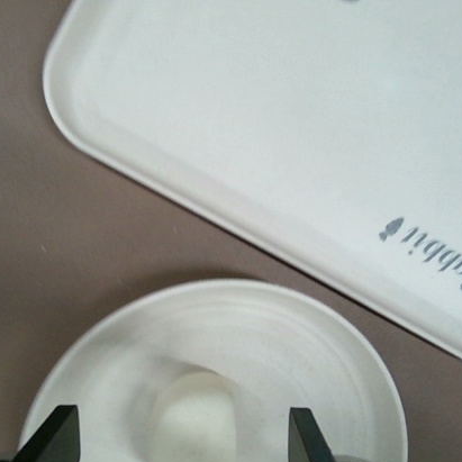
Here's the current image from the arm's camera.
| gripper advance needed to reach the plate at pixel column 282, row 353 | 0.068 m |
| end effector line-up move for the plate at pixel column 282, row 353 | right by 0.048 m and up by 0.015 m |
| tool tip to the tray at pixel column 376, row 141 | 0.179 m |
